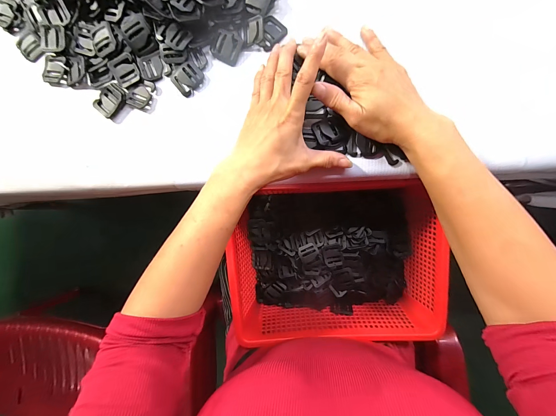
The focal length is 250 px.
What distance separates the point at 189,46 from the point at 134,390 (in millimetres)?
342

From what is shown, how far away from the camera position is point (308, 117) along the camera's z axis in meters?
0.293

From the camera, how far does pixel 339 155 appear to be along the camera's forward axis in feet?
0.900

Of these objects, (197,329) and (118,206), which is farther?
(118,206)

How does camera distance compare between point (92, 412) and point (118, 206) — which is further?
point (118, 206)

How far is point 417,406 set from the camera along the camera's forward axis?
0.176 metres

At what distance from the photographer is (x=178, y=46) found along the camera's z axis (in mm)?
288

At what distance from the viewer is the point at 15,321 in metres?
0.766

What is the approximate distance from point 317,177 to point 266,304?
25.0cm

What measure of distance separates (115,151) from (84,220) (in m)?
0.430

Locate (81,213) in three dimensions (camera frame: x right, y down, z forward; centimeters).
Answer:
(-92.1, 2.4, 118.1)

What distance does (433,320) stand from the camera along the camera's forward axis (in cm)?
36.9

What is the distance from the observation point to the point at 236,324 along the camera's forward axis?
354 millimetres

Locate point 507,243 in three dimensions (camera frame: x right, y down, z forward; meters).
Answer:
(0.195, 0.031, 0.214)

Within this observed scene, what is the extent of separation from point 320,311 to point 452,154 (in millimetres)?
293

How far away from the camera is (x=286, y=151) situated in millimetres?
254

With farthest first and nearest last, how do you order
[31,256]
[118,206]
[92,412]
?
[118,206], [31,256], [92,412]

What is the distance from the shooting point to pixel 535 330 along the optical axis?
0.206 m

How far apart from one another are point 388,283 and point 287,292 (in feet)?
0.544

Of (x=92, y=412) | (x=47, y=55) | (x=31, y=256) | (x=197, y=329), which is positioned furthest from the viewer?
(x=31, y=256)

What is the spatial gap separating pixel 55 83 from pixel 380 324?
1.796 feet

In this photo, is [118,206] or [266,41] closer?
[266,41]

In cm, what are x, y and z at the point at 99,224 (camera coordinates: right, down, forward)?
(-89.0, 8.3, 125.3)
